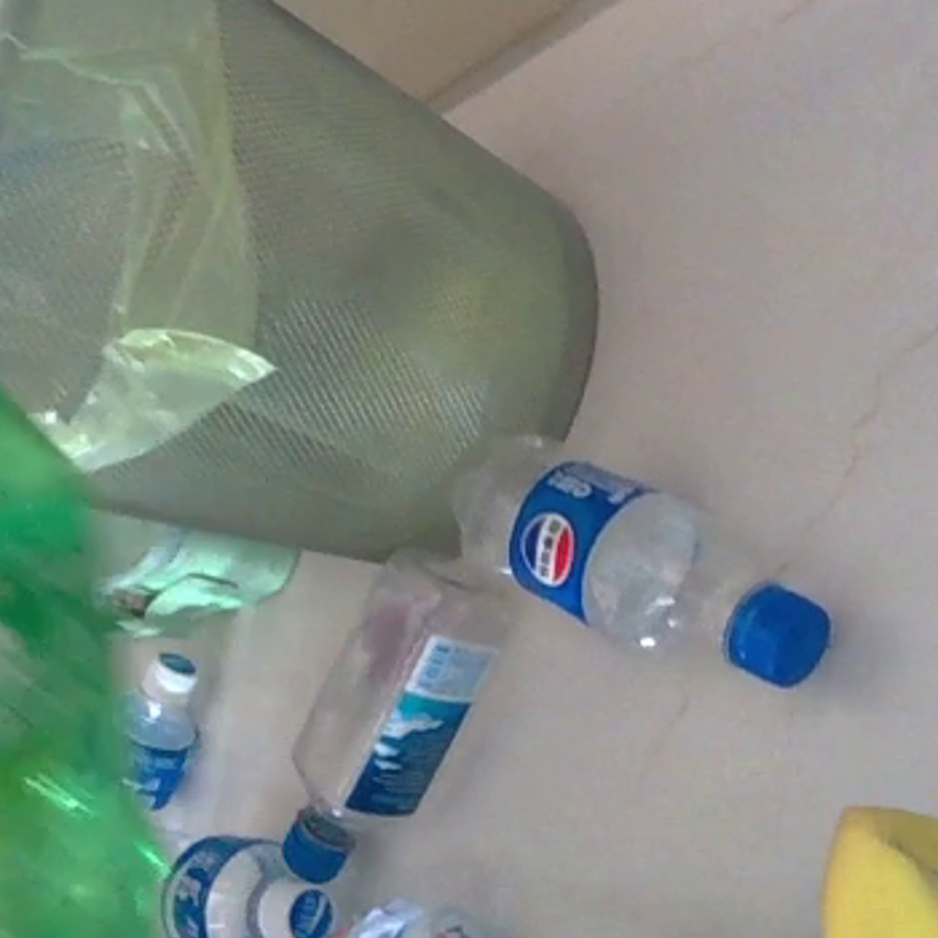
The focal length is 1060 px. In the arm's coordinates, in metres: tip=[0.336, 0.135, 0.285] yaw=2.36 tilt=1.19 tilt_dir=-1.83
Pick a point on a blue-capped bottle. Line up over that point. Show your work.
Blue-capped bottle: pixel (397, 698)
Going straight down, the gripper lands: right of the image
Error right in the image ≈ -0.260 m
Error up in the image ≈ 0.106 m
Image right, in the arm's axes = (cos(yaw), sin(yaw)) = (cos(2.36), sin(2.36)) = (-0.710, 0.704)
Image up, in the arm's axes = (-sin(yaw), cos(yaw)) = (-0.704, -0.710)
Move = error right × image right + error up × image up = -0.260 × (-0.710, 0.704) + 0.106 × (-0.704, -0.710) = (0.110, -0.258) m
Goal = tip + move = (0.336, 0.135) + (0.110, -0.258) = (0.446, -0.123) m
Length of the move = √(0.110² + (-0.258)²) = 0.280 m
Lined up before moving (within 0.02 m)? 0.280 ≥ 0.02, so no
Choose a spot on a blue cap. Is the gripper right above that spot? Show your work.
Blue cap: pixel (778, 631)
Going straight down, the gripper lands: right of the image
Error right in the image ≈ -0.089 m
Error up in the image ≈ 0.093 m
Image right, in the arm's axes = (cos(yaw), sin(yaw)) = (cos(2.36), sin(2.36)) = (-0.710, 0.704)
Image up, in the arm's axes = (-sin(yaw), cos(yaw)) = (-0.704, -0.710)
Move = error right × image right + error up × image up = -0.089 × (-0.710, 0.704) + 0.093 × (-0.704, -0.710) = (-0.002, -0.129) m
Goal = tip + move = (0.336, 0.135) + (-0.002, -0.129) = (0.334, 0.006) m
Length of the move = √((-0.002)² + (-0.129)²) = 0.129 m
Lined up (within 0.02 m)? 0.129 ≥ 0.02, so no
